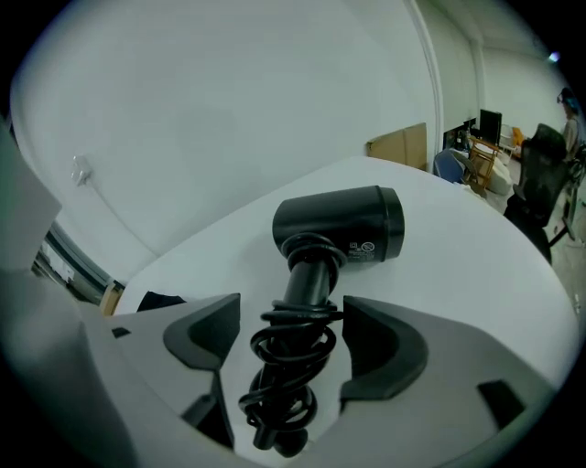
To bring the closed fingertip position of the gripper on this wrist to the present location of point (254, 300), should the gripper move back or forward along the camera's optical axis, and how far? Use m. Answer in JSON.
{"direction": "forward", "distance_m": 0.059}

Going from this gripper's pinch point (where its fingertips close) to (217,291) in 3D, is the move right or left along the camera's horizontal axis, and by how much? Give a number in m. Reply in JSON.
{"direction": "left", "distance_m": 0.112}

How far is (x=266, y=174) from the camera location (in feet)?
1.547

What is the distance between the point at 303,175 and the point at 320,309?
512 millimetres

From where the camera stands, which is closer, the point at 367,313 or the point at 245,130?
the point at 367,313

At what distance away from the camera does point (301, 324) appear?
0.080 metres

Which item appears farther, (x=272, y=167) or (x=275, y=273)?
(x=272, y=167)

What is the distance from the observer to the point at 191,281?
246 mm

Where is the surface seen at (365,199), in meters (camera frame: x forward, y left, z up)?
(0.121, -0.072, 0.029)

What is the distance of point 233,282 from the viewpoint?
201 millimetres

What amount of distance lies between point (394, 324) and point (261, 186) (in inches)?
20.03

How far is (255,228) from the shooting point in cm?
29.0

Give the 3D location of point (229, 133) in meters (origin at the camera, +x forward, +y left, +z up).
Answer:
(0.359, 0.189, 0.301)

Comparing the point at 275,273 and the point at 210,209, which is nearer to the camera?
the point at 275,273

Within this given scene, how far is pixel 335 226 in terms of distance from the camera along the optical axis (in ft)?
0.394

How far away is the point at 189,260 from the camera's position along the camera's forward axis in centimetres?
31.1

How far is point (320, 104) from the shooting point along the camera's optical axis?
0.392m

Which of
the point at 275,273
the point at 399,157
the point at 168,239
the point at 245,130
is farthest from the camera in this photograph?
the point at 399,157

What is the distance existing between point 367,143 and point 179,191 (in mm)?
799

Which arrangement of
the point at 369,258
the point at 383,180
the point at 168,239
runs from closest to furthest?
the point at 369,258, the point at 383,180, the point at 168,239

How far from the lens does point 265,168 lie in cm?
46.0

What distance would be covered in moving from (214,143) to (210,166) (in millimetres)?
77

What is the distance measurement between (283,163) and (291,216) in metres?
0.408

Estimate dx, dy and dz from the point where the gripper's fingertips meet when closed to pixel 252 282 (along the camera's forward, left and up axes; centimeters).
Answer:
(8.1, 4.8, -2.2)

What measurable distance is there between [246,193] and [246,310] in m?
0.411

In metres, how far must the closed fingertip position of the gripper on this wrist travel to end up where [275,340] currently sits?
0.035

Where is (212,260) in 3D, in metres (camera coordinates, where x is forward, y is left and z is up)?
(0.269, 0.165, -0.063)
